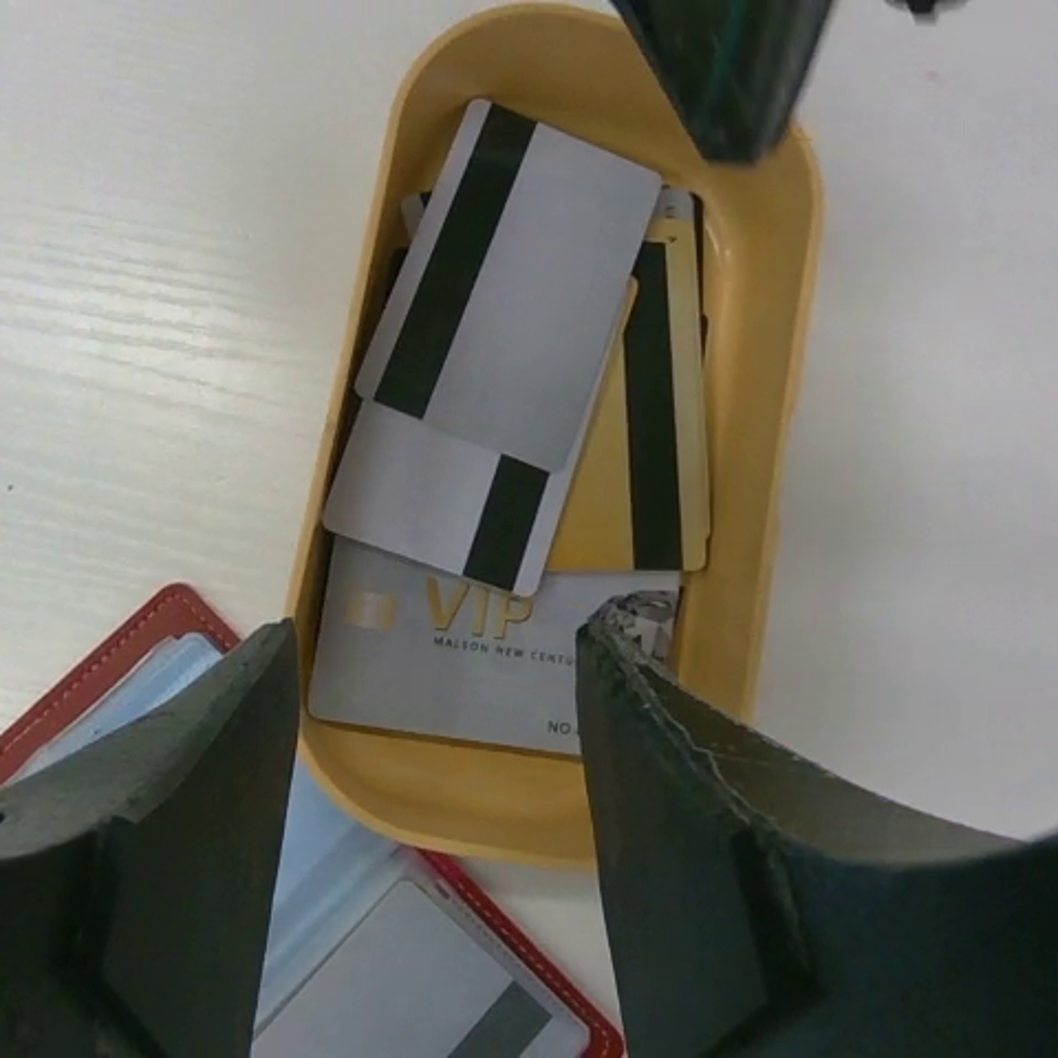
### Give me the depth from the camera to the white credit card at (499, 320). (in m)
0.237 m

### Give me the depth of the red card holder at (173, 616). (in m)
0.230 m

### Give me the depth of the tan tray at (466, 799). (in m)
0.227 m

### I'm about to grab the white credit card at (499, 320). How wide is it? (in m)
0.055 m

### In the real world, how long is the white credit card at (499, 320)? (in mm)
83 mm

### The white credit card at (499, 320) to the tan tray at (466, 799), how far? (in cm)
11.7 cm

